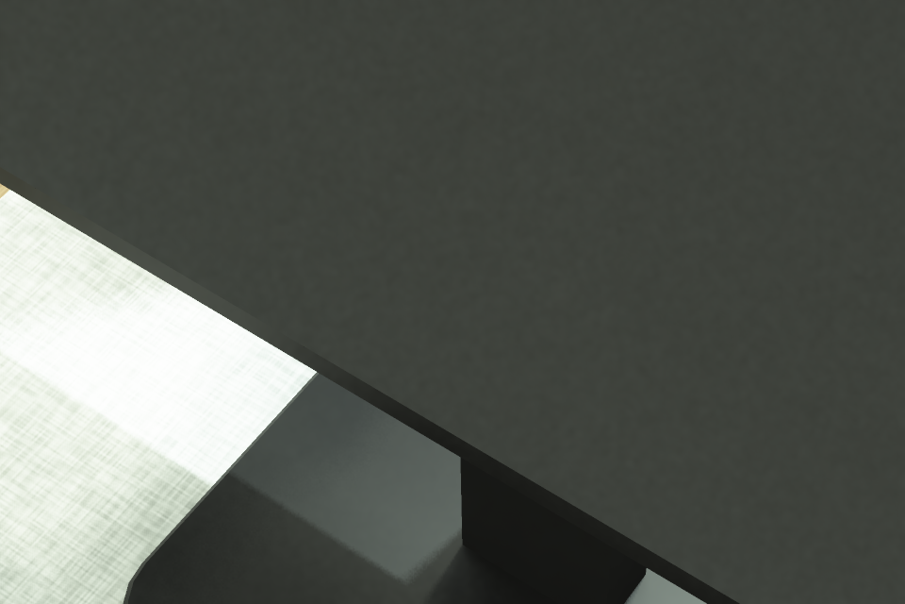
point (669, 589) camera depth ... 64.0cm
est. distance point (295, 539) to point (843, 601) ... 20.8cm
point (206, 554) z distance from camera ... 65.1cm
